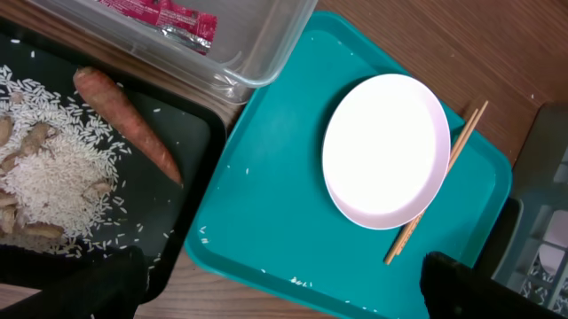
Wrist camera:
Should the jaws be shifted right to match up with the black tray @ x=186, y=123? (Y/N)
N.
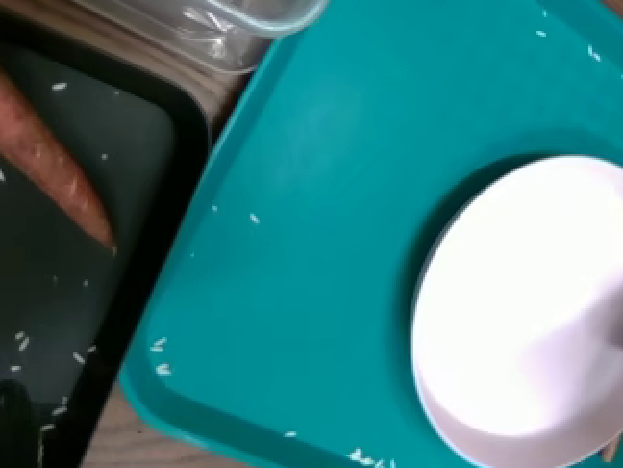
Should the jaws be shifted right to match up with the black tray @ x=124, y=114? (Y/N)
N.
